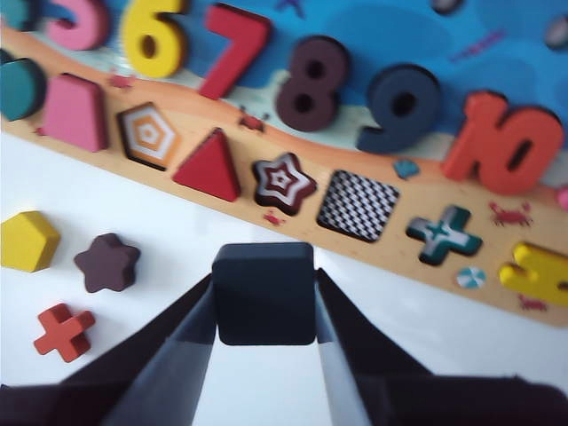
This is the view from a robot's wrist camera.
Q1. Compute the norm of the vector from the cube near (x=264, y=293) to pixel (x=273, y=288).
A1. 3 millimeters

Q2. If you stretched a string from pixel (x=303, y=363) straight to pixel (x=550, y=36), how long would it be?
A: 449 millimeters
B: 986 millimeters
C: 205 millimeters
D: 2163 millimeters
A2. C

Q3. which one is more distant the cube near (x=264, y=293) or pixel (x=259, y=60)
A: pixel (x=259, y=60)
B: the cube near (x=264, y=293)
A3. A

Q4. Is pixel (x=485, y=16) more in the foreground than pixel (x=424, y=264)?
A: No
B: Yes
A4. B

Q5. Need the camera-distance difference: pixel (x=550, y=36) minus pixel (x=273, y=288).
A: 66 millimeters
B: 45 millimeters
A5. B

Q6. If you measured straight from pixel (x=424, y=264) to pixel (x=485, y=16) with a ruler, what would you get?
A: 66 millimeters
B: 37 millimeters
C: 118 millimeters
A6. C

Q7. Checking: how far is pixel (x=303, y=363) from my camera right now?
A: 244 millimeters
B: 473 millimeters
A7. A

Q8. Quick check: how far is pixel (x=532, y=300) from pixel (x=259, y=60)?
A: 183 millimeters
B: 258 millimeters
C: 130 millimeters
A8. A

